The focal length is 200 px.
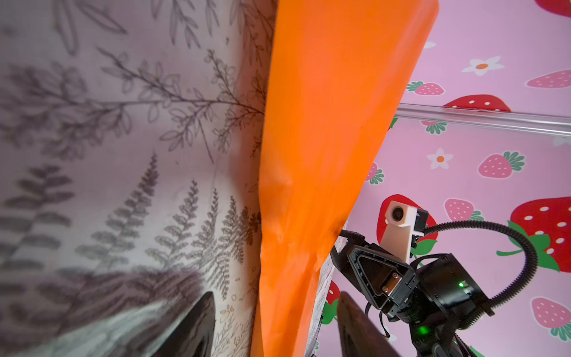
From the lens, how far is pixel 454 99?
548 millimetres

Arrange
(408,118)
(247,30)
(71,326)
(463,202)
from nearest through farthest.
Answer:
(71,326) < (247,30) < (463,202) < (408,118)

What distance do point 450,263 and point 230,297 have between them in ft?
1.069

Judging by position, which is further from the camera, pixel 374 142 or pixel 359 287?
pixel 359 287

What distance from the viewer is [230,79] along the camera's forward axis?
0.265 ft

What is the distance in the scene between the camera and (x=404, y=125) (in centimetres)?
66.3

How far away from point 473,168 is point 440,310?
1.608 ft

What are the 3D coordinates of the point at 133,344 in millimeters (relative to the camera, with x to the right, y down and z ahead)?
(-53, 54, 74)

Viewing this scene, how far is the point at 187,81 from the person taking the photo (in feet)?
0.215

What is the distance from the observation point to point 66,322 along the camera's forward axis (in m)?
0.054

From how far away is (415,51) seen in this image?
0.525 ft

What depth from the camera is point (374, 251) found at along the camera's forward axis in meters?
0.257

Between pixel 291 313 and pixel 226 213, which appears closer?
pixel 226 213

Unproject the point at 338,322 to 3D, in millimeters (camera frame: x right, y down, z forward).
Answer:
(28, 57, 90)

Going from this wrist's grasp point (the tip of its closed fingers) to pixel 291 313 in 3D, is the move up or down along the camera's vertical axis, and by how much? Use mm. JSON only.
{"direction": "down", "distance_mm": 58}

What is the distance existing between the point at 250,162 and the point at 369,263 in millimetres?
248

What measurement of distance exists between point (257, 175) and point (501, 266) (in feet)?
2.530

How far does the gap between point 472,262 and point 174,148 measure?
0.794m

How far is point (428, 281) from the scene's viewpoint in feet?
0.968

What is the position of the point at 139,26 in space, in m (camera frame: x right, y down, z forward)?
(-0.035, -0.039, 0.051)

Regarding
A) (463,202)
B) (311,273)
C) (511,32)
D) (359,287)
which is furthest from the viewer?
(463,202)

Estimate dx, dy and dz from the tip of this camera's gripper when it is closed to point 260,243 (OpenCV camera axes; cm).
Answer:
(-1.1, -1.4, 4.8)

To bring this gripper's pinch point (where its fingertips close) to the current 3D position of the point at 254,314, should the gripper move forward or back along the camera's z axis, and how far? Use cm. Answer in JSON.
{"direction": "forward", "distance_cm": 7.2}

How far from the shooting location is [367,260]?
11.04 inches

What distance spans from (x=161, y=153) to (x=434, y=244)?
2.505 feet

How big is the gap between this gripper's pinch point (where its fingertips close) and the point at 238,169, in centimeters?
6.2

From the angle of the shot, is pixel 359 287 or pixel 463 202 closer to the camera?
pixel 359 287
